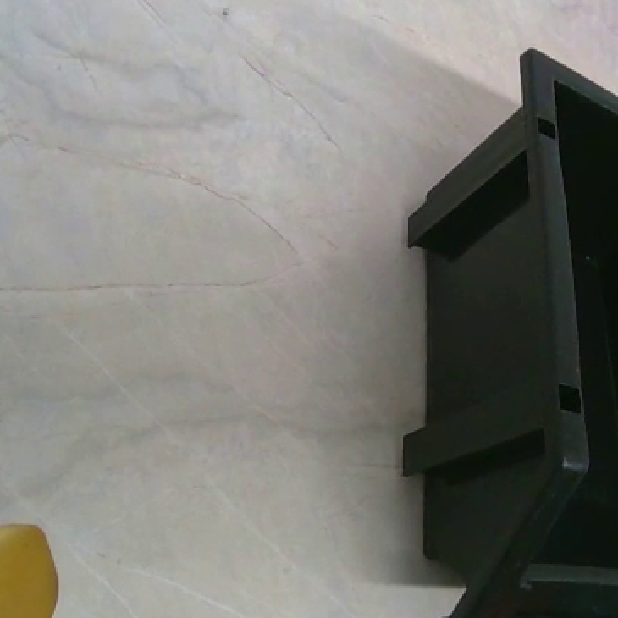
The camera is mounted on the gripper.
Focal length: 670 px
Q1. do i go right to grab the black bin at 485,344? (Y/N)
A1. Y

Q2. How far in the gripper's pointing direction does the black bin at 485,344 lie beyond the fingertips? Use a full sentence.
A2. The approach depth from the fingertips to the black bin at 485,344 is about 11.8 centimeters.

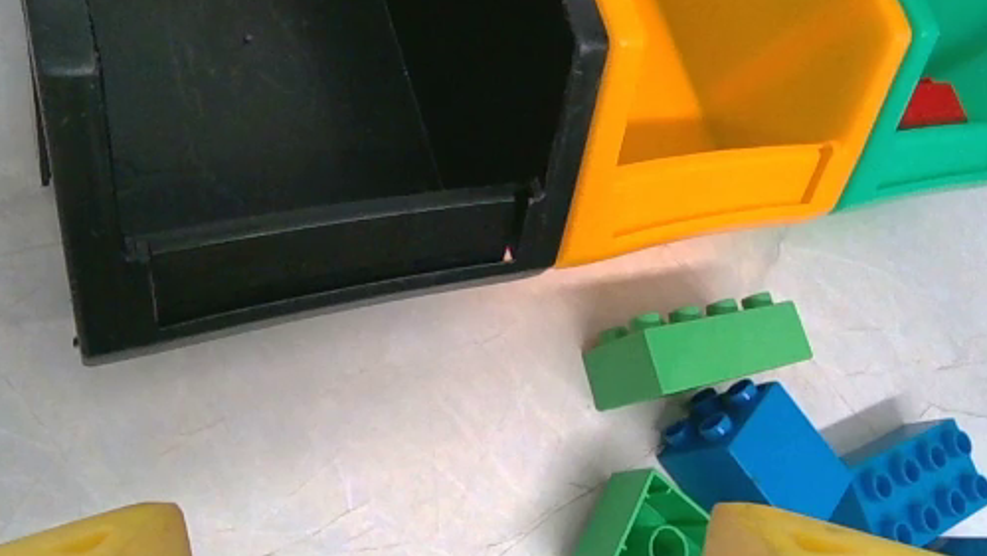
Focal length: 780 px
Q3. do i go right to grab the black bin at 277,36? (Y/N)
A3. N

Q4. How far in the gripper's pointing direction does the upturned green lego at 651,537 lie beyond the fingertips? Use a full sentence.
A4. The approach depth from the fingertips to the upturned green lego at 651,537 is about 8.6 centimeters.

